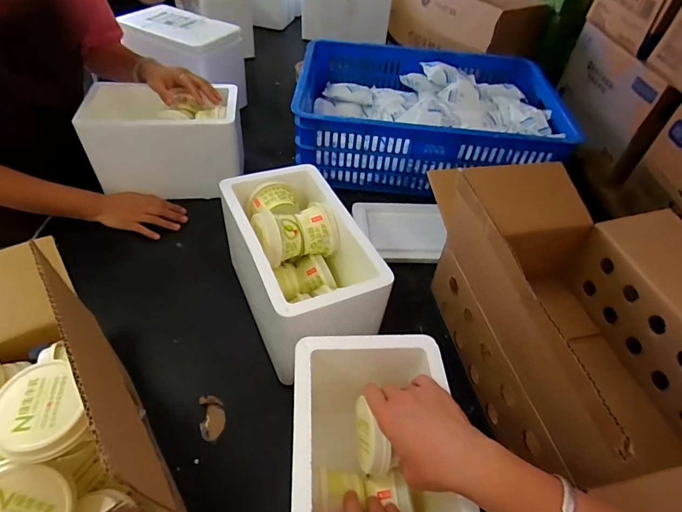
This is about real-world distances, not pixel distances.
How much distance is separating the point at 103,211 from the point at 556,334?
784 millimetres

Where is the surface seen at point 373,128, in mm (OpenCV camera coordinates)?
(67, -259, 824)

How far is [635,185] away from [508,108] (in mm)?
316

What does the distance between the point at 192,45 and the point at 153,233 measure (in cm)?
46.5

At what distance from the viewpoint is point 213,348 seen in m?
0.64

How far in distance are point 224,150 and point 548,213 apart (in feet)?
2.08

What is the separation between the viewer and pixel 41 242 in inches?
21.77

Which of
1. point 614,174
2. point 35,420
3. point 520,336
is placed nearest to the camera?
point 35,420

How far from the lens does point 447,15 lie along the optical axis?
1.18 meters

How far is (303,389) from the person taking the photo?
0.42 meters

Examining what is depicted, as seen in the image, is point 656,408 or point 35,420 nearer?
point 35,420

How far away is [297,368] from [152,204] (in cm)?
54.5

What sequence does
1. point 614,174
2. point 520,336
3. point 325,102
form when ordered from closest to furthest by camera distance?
point 520,336 < point 614,174 < point 325,102

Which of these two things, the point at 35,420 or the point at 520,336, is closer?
the point at 35,420

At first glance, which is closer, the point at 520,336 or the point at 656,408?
the point at 520,336

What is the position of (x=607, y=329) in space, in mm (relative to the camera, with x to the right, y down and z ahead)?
(453, 125, 692)

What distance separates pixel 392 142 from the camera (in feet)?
2.78

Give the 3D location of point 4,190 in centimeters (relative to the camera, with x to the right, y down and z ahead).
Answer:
(-57.8, -11.3, 69.8)

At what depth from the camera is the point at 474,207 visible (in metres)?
0.52

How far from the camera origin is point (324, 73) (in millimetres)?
1107

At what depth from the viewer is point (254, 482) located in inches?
20.49

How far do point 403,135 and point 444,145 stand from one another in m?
0.09

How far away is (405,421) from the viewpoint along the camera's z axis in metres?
0.38
